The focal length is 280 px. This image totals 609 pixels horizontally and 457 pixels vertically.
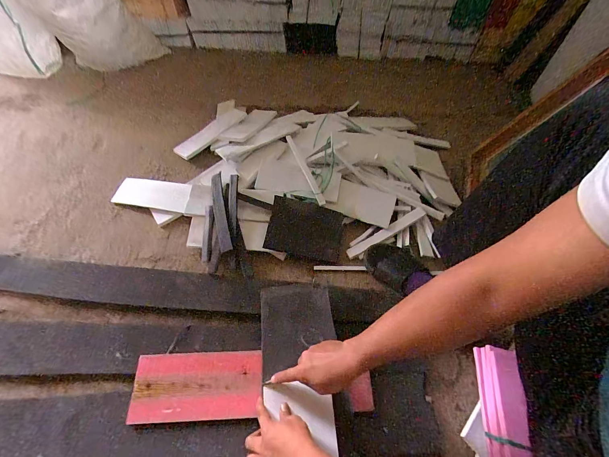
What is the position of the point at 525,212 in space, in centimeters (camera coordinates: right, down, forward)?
(47.7, -3.4, 61.4)

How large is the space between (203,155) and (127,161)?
0.829 feet

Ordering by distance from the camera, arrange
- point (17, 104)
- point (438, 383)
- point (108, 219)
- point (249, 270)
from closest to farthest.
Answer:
point (438, 383) → point (249, 270) → point (108, 219) → point (17, 104)

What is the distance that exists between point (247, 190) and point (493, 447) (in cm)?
76.8

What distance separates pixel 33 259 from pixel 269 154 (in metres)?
0.701

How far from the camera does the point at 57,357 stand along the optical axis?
62.9cm

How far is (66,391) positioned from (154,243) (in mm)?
368

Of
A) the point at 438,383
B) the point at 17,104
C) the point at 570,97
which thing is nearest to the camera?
the point at 570,97

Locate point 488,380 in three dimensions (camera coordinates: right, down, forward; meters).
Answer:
(0.337, 0.277, 0.522)

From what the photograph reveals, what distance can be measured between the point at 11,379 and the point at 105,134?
754 mm

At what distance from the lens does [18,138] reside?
101.9cm

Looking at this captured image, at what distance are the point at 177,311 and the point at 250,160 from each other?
0.495 meters

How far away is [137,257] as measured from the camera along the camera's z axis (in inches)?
30.36

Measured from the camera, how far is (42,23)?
106.0cm

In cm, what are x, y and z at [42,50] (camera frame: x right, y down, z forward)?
(-102.5, -69.6, 111.2)

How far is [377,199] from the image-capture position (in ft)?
2.758

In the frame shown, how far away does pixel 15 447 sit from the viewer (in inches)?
21.22

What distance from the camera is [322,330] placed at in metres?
0.666

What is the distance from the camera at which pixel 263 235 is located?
0.782m

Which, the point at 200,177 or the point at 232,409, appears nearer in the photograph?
the point at 232,409

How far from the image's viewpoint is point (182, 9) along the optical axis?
1.286m

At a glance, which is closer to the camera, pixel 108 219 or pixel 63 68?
pixel 108 219

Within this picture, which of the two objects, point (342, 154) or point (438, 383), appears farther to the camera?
point (342, 154)
